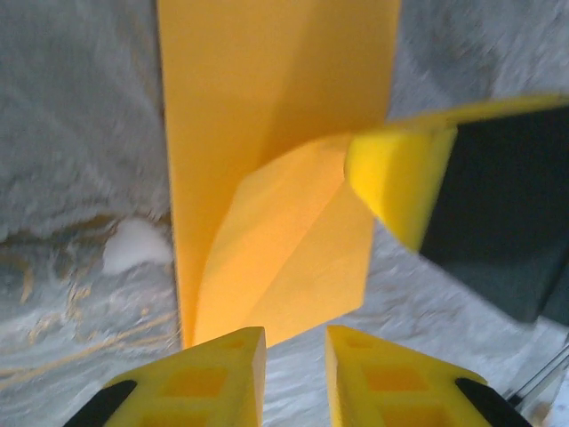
Q1. I want to know how far point (x=38, y=264) is from the camera.
A1. In this image, the depth of point (x=38, y=264) is roughly 9.5 cm.

Q2. How far into the scene is point (x=467, y=351), counting from the camera?
A2. Along the camera's viewing axis, point (x=467, y=351) is 30.3 cm out.

Q3. does the camera sit more than 20 cm from point (x=548, y=353)
A3. yep

Q4. What's the distance to point (x=15, y=368) from the camera position?
A4. The estimated depth of point (x=15, y=368) from the camera is 10.0 cm.

Q5. Find the distance between point (x=231, y=42) and the camera.
A5. The camera is separated from point (x=231, y=42) by 10.7 cm.

Q6. what depth is point (x=546, y=266) at
A6. Seen from the camera, point (x=546, y=266) lies at a depth of 8.3 cm.

Q7. What's the depth to point (x=216, y=379)?
A7. Point (x=216, y=379) is at a depth of 6.9 cm.

